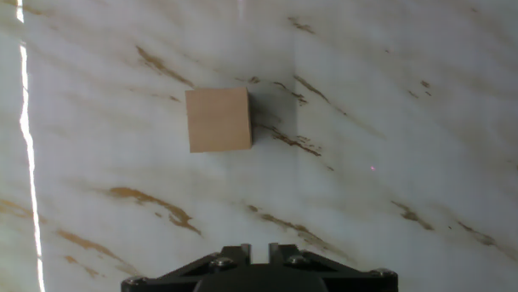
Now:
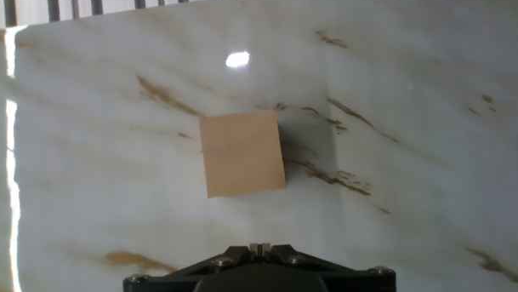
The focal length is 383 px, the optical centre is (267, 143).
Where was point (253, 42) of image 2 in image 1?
[236, 24]
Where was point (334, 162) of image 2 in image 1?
[295, 128]
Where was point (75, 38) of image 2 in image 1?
[83, 9]
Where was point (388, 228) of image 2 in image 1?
[332, 183]
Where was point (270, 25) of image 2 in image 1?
[251, 9]
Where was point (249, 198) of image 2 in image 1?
[225, 153]
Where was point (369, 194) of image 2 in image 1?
[320, 155]
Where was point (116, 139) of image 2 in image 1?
[117, 98]
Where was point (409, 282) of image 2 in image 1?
[344, 224]
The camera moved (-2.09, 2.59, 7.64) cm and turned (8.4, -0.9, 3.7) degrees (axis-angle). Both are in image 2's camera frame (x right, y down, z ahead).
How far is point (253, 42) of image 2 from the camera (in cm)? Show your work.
Match in image 1: (236, 24)
Lens distortion: small
Corrected for the turn = (236, 24) rotated by (-8.4, 0.9, -3.7) degrees = (237, 85)
Parallax in y = 85 - 42 = 43 px
Pixels from centre = 85 - 143 = -58 px
Depth = (focal length * move down - pixels from centre * move ahead) / parallax = (383 * 2.59 - (-58) * 7.64) / 43 = (991.97 - (-443.12)) / 43 = 1435.09 / 43 = 33.4 cm
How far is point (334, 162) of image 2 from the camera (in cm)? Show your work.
Match in image 1: (295, 128)
Lens distortion: small
Corrected for the turn = (295, 128) rotated by (-8.4, 0.9, -3.7) degrees = (302, 182)
Parallax in x = 302 - 334 = -32 px
Pixels from centre = 302 - 267 = 35 px
Depth = (focal length * move right - pixels from centre * move ahead) / parallax = (383 * (-2.09) - 35 * 7.64) / (-32) = (-800.47 - 267.4) / (-32) = -1067.87 / (-32) = 33.4 cm
